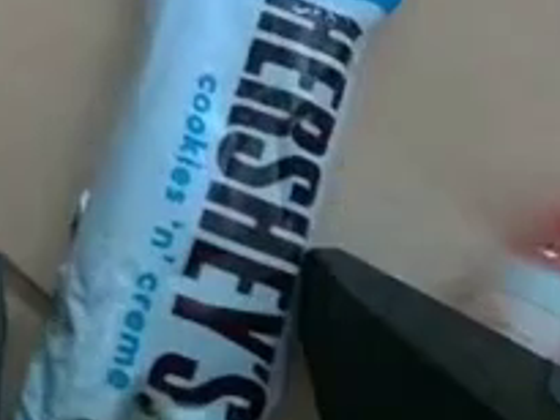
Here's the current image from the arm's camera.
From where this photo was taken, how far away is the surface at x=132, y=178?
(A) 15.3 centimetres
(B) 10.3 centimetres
B

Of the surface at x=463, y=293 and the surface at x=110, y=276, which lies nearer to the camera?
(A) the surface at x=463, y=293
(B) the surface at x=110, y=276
B

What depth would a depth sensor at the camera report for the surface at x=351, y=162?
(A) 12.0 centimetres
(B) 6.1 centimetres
A

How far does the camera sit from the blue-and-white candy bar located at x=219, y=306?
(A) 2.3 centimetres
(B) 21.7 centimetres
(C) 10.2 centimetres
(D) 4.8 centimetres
C

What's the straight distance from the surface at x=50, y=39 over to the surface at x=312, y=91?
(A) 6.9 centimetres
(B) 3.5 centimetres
B

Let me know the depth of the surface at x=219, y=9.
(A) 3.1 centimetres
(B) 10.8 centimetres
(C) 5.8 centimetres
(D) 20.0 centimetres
B

